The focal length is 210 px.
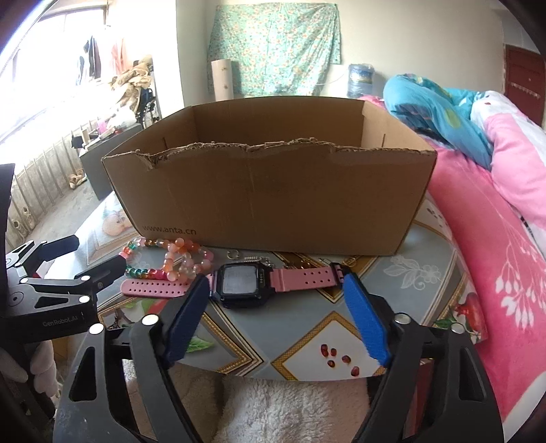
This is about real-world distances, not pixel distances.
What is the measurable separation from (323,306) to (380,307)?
0.097 meters

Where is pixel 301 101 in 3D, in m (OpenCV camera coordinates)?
(0.030, -0.167, 0.248)

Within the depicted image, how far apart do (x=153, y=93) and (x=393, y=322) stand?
2407mm

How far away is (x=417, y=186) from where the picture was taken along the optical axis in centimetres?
13.5

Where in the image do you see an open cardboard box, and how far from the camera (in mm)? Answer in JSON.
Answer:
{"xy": [273, 198], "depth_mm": 164}

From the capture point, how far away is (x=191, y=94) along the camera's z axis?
1549 mm

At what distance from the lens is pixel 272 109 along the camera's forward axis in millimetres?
260

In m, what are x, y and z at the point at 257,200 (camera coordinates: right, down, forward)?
(-0.017, -0.019, 0.168)

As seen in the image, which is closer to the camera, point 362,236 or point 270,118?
point 362,236

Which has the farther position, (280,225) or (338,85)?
(338,85)

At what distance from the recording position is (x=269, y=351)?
141 millimetres

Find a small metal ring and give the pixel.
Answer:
[232, 254]

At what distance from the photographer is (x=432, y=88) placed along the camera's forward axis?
1.219ft

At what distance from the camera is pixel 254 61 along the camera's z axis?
1.600 metres

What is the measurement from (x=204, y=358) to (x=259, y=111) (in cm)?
29.9

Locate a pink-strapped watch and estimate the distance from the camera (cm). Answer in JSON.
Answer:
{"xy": [239, 285], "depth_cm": 16.9}

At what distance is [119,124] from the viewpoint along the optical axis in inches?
44.78

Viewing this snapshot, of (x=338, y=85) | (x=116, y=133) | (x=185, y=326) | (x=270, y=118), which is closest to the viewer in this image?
(x=185, y=326)

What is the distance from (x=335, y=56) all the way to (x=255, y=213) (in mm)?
2121

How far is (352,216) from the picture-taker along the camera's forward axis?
16.6 cm
